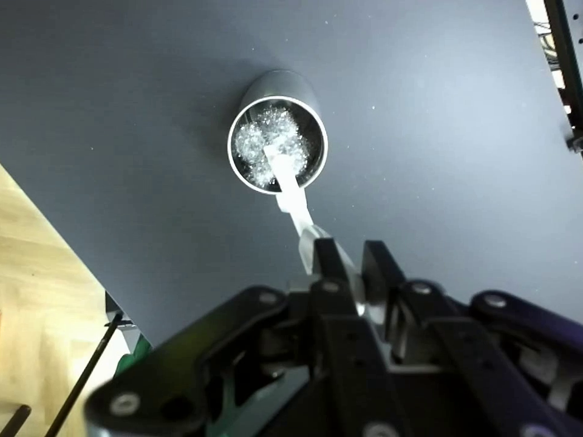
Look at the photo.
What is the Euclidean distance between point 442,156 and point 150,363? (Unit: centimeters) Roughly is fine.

Around 59 cm, point to point.

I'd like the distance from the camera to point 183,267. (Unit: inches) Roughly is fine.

Approximately 27 in.

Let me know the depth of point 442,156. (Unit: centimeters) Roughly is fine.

Close to 62 cm.

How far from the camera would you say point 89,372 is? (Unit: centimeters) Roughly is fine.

It's about 123 cm away.

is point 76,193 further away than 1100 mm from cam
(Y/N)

N

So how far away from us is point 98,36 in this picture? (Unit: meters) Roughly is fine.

Depth: 0.55 m.

